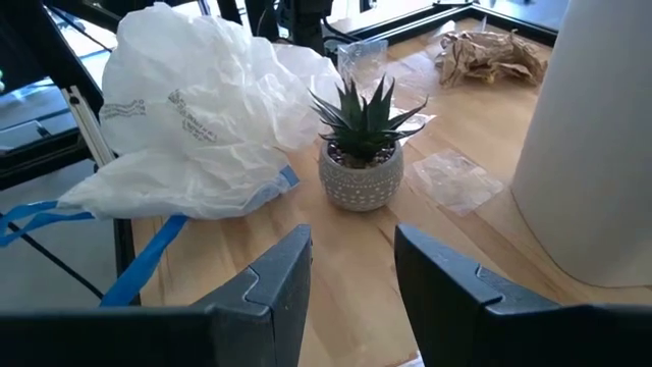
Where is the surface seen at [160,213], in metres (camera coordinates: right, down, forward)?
(-0.176, 0.031, 0.348)

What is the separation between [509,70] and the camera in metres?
0.509

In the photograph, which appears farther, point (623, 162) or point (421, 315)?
point (623, 162)

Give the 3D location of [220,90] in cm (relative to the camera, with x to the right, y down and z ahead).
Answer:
(-11.8, -10.4, 36.5)

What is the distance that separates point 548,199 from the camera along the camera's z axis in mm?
296

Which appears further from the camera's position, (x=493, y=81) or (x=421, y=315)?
(x=493, y=81)

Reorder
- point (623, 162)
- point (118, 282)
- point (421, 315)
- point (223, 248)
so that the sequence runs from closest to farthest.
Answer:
point (421, 315) < point (623, 162) < point (118, 282) < point (223, 248)

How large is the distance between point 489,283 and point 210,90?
36.2cm

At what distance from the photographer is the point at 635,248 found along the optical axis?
9.47 inches

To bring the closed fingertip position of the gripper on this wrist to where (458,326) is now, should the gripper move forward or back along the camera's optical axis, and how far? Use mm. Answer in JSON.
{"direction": "back", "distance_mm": 43}

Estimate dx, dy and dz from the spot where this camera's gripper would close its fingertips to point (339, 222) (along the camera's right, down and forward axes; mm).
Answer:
(4, 24, 259)

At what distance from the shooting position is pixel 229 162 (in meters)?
0.359

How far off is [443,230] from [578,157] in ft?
0.446

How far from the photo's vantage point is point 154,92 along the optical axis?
1.233 feet

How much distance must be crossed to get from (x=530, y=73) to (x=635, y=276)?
33.4 centimetres

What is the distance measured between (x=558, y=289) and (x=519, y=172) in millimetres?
120

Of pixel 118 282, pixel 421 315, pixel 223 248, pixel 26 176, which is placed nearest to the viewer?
pixel 421 315

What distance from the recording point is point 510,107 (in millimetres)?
472

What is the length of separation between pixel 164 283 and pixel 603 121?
0.404 metres

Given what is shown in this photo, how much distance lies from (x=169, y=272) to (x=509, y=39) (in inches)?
23.08

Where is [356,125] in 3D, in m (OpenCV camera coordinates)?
(0.029, -0.059, 0.334)

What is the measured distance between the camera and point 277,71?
15.81 inches

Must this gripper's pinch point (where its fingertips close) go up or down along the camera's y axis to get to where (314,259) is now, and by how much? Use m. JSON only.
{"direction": "down", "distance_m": 0.059}

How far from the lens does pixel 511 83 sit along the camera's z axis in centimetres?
51.3

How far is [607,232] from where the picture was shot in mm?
244

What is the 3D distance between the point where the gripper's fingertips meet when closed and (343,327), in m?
0.209

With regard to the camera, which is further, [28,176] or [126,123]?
[28,176]
